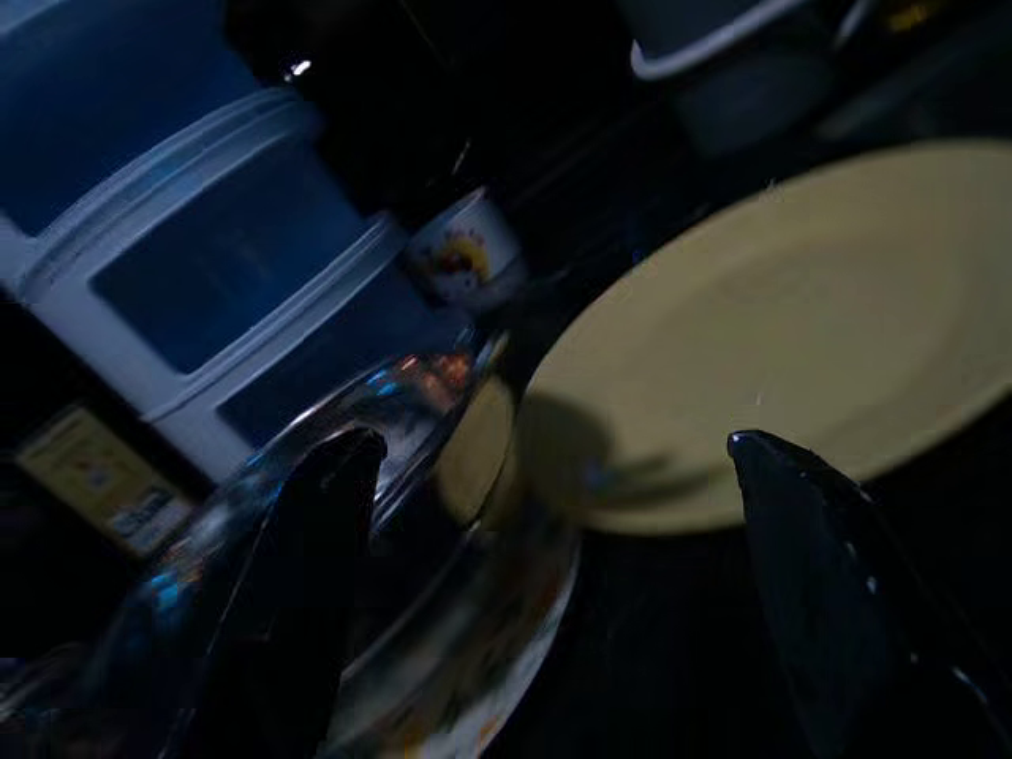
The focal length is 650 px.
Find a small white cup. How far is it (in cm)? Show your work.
Pixel: (465, 253)
Edges: (440, 214), (496, 304)
Size in the image = sqrt((496 - 440)^2 + (304 - 214)^2) = 106 px
Physical size: about 8.6 cm
Depth = focal length * physical size / size in the image = 650 * 8.6 / 106 = 52.7 cm
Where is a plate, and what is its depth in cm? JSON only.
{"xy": [830, 315], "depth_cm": 24.3}
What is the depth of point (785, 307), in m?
0.27
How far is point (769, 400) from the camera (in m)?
0.23
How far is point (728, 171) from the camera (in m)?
0.47
